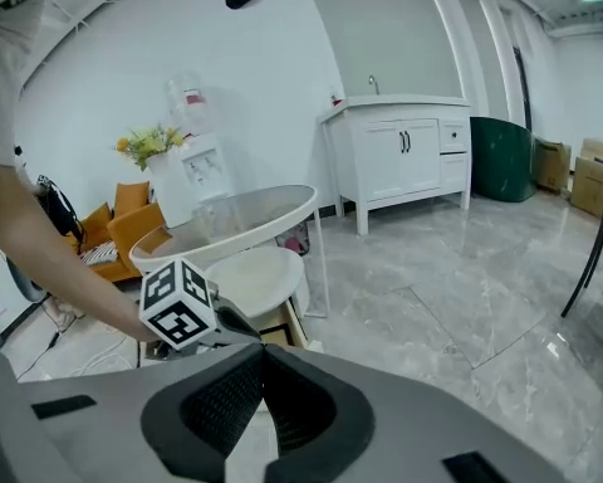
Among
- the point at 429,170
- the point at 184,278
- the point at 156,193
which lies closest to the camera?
the point at 184,278

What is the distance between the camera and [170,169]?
1.617 ft

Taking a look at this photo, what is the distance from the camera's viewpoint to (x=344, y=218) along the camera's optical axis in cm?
155.6

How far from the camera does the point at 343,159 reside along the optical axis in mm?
1223

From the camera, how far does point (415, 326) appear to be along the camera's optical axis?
0.575m

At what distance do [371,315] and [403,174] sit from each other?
902 mm

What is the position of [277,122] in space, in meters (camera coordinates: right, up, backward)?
(-0.157, 0.895, -1.304)

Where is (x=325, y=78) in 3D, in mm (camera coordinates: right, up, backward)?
(231, 1227, -1221)

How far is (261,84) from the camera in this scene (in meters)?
1.174

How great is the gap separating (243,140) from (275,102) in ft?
1.234

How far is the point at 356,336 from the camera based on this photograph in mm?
590

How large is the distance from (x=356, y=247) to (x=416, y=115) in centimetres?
88.4

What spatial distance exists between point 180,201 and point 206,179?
0.691 meters

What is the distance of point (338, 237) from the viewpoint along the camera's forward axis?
4.163ft

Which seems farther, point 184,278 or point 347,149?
point 347,149

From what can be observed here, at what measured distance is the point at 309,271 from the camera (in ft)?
3.208

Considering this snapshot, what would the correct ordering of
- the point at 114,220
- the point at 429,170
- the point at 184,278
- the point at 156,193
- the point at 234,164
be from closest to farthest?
the point at 184,278
the point at 156,193
the point at 114,220
the point at 429,170
the point at 234,164

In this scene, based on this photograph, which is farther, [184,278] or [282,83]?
[282,83]

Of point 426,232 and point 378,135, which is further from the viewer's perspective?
point 426,232

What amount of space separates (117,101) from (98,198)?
955mm

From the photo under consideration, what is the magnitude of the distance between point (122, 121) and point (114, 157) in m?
0.336

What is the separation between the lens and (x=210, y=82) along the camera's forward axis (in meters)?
1.093

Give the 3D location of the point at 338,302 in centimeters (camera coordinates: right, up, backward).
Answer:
(15.2, -24.1, -74.4)
